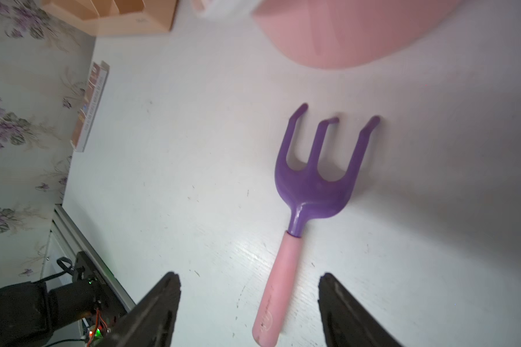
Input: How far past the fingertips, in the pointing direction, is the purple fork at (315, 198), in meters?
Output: I'd say 0.075 meters.
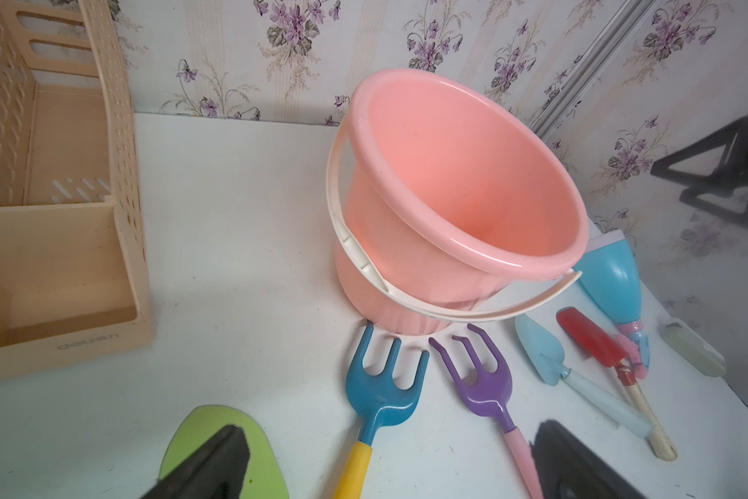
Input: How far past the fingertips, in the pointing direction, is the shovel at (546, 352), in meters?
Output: I'd say 0.246 meters.
